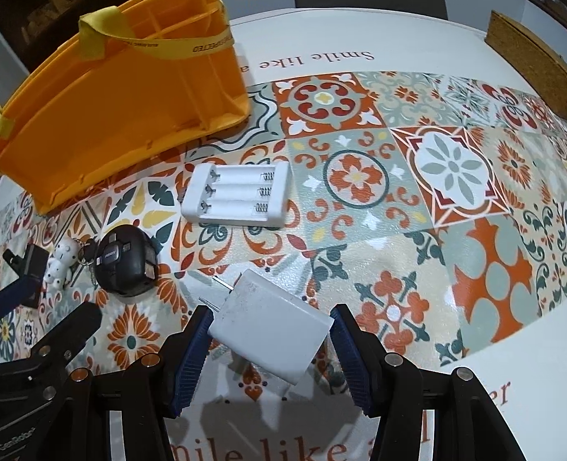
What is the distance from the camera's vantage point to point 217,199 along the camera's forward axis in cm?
18.0

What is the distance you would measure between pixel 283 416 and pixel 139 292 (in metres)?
0.130

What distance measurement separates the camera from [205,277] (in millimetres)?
167

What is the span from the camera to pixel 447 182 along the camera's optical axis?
6.88 inches

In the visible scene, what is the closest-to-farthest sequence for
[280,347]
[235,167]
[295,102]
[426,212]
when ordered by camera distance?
[280,347] < [426,212] < [235,167] < [295,102]

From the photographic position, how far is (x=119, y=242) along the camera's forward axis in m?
0.158

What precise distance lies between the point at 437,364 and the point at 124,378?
0.165m

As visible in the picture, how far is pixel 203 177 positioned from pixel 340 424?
19.3cm

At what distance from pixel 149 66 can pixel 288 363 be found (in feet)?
0.670

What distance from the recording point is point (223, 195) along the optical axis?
0.594 feet

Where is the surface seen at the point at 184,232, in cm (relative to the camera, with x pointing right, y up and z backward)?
(-7.5, -0.1, -18.4)

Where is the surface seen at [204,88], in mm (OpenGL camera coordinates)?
(-62, 117, -178)

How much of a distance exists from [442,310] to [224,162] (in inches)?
7.88

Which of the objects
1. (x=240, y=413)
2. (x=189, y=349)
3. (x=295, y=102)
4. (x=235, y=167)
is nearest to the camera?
(x=189, y=349)

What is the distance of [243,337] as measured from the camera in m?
0.099

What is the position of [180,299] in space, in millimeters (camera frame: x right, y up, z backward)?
(-71, -47, -162)

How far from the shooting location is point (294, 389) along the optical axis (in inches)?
5.13

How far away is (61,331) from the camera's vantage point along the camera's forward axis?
0.081m

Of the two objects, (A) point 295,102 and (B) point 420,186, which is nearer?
(B) point 420,186

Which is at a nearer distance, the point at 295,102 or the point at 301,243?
the point at 301,243

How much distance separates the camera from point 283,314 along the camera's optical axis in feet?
0.337

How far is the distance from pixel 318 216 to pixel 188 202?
92 mm

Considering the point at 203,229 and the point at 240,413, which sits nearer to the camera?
the point at 240,413
